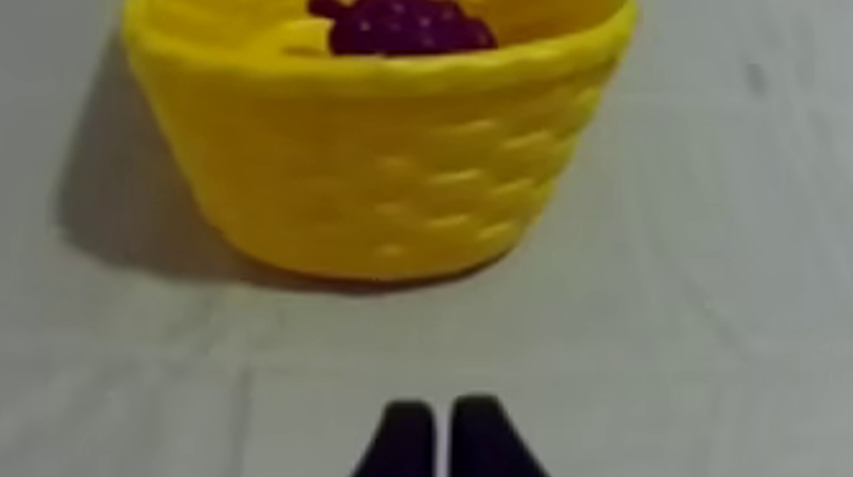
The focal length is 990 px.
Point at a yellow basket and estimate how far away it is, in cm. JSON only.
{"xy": [371, 167], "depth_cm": 34.5}
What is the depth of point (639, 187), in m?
0.455
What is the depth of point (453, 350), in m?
0.379
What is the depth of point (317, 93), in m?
0.319
